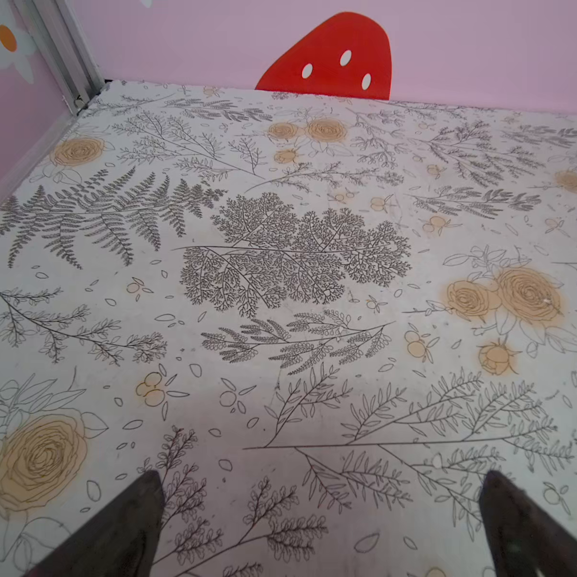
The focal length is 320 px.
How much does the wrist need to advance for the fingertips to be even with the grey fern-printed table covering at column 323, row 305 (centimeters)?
About 10.8 centimeters
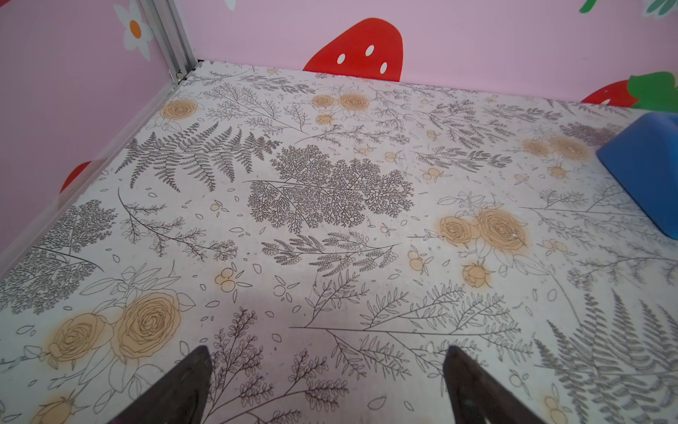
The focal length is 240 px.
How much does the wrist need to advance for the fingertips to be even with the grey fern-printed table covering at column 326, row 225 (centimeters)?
About 11.0 centimeters
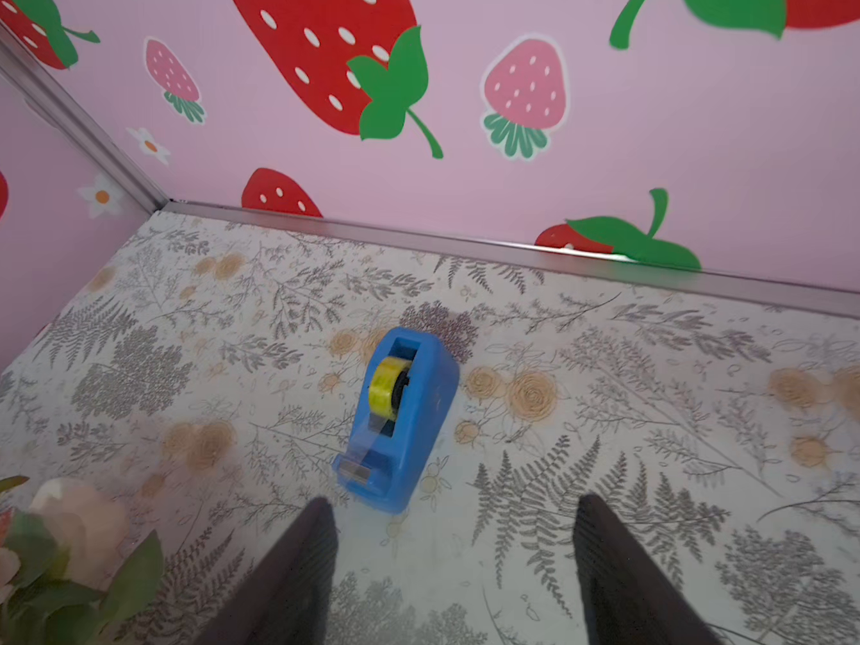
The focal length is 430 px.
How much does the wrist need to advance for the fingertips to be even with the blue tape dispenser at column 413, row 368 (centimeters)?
About 19.8 centimeters
